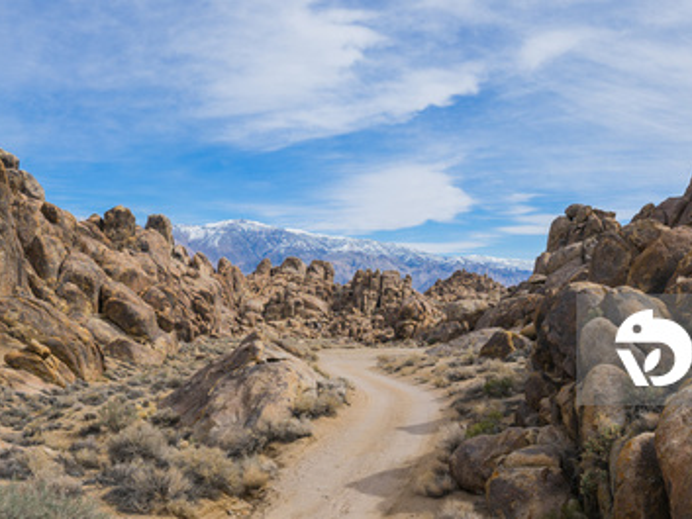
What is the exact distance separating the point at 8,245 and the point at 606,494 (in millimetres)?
48591

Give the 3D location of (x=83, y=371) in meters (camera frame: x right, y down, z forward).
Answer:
(-15.77, 6.70, 34.57)

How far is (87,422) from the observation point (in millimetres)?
22738

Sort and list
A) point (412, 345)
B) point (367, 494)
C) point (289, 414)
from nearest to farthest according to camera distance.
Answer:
1. point (367, 494)
2. point (289, 414)
3. point (412, 345)

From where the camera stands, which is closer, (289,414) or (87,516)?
(87,516)

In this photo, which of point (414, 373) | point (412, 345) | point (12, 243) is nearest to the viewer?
point (414, 373)

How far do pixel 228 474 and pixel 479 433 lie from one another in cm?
803

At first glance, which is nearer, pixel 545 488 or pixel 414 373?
pixel 545 488

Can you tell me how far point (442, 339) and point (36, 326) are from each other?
43.3m

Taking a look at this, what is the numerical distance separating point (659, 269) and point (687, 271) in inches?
93.7

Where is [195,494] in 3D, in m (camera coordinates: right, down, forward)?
(-4.10, 6.33, 15.92)

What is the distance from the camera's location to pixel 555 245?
80.8m

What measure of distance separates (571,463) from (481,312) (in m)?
54.4

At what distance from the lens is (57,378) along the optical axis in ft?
103

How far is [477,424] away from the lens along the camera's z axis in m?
20.9

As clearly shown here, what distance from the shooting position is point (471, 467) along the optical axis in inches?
650

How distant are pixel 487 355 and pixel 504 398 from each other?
49.1 ft

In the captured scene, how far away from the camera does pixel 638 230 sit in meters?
34.5

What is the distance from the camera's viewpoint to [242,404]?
22.6 metres

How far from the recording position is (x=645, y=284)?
75.7 ft

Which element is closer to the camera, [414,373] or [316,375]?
[316,375]

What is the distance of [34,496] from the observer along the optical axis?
12.5 m

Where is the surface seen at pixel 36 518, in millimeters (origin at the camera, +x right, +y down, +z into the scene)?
(-6345, 5301, 11689)
